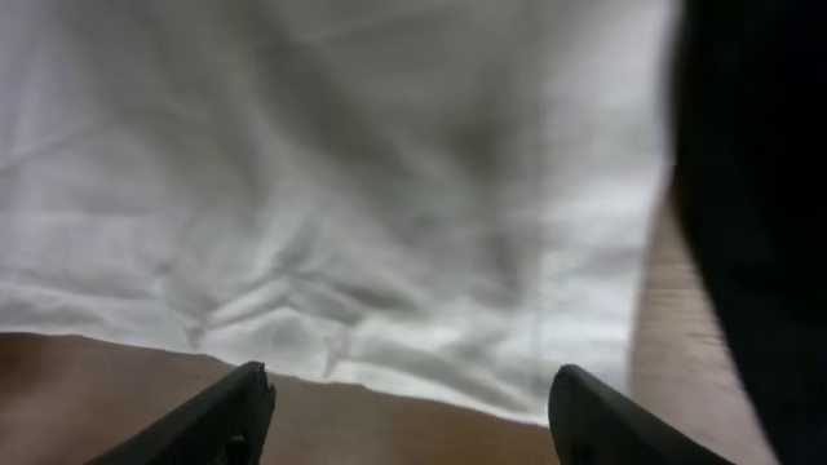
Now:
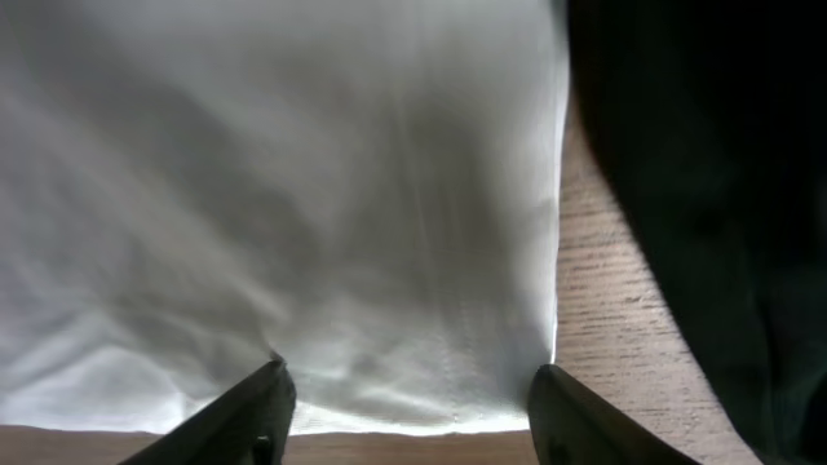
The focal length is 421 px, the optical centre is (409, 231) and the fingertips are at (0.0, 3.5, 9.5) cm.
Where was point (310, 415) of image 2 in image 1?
[418, 386]
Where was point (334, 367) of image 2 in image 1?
[447, 350]
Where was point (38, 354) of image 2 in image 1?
[235, 305]
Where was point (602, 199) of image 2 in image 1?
[681, 253]
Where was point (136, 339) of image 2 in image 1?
[306, 304]
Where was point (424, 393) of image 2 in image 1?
[514, 383]
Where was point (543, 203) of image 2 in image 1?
[630, 248]
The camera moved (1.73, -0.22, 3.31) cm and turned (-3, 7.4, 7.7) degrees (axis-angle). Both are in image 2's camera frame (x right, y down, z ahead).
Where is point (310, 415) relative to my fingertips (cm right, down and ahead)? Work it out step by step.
Same point in image 1: (418, 386)
Lens distortion: small
Corrected for the turn = (418, 386) rotated by (3, -7.4, -7.7) degrees = (383, 363)
Parallax in x = 383 - 310 = 73 px
Pixels from centre = 383 - 409 = -26 px
Depth = (focal length * move right - pixels from centre * move ahead) / parallax = (421 * 1.73 - (-26) * 3.31) / 73 = (728.33 - (-86.06)) / 73 = 814.39 / 73 = 11.2 cm
Right of the camera = (x - centre x) * depth / focal length = (310 - 409) * 11.2 / 421 = -2.6 cm
Down from the camera = (y - centre y) * depth / focal length = (415 - 231) * 11.2 / 421 = 4.9 cm
From the fingertips = (right, down, depth) - fingertips = (-2.6, 4.9, 11.2) - (0.0, 3.5, 9.5) = (-2.6, 1.4, 1.7) cm
Is that point where the fingertips would close? no
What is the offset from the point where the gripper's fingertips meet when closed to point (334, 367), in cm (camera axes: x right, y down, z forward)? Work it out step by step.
Same point in image 1: (447, 350)
Lens distortion: small
Corrected for the turn = (447, 350) rotated by (3, -7.4, -7.7) degrees = (406, 324)
Parallax in x = 406 - 334 = 72 px
Pixels from centre = 406 - 409 = -3 px
Depth = (focal length * move right - pixels from centre * move ahead) / parallax = (421 * 1.73 - (-3) * 3.31) / 72 = (728.33 - (-9.93)) / 72 = 738.26 / 72 = 10.3 cm
Right of the camera = (x - centre x) * depth / focal length = (334 - 409) * 10.3 / 421 = -1.8 cm
Down from the camera = (y - centre y) * depth / focal length = (367 - 231) * 10.3 / 421 = 3.3 cm
From the fingertips = (right, down, depth) - fingertips = (-1.8, 3.3, 10.3) - (0.0, 3.5, 9.5) = (-1.8, -0.2, 0.8) cm
Is that point where the fingertips would close? maybe
